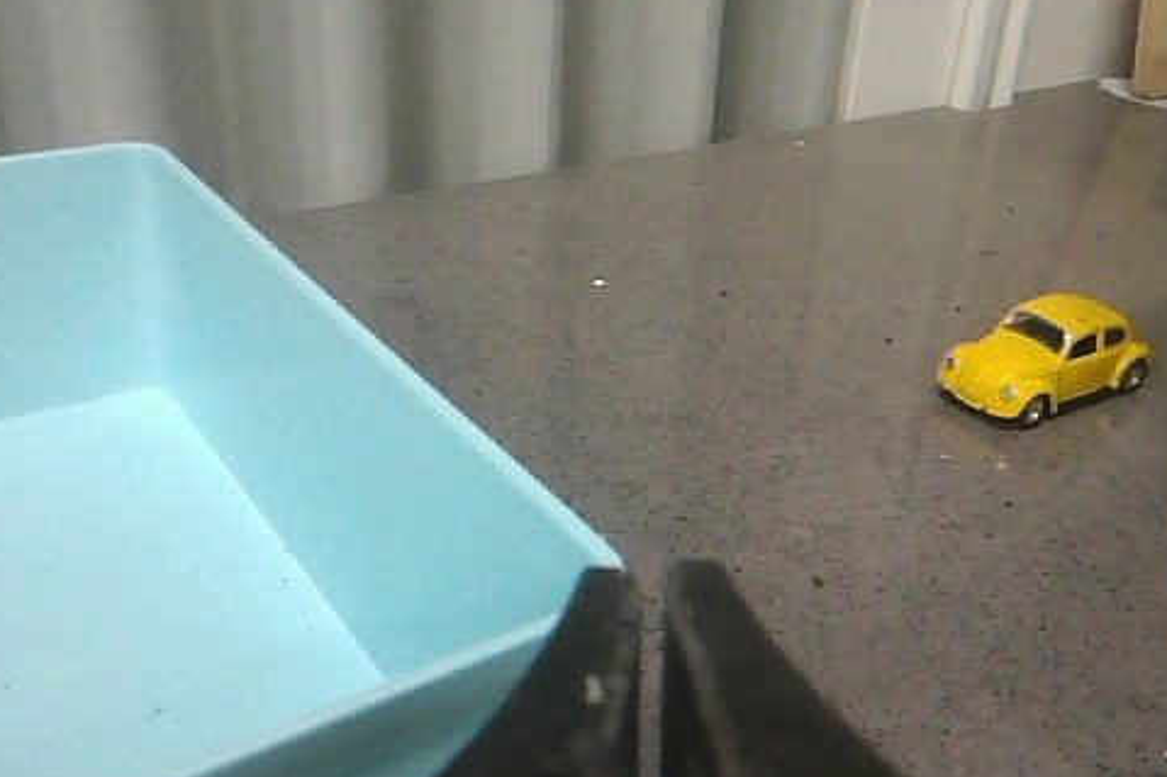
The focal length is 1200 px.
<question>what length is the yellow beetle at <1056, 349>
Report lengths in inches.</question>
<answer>3.5 inches</answer>
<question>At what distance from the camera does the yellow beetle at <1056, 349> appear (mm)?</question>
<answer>525 millimetres</answer>
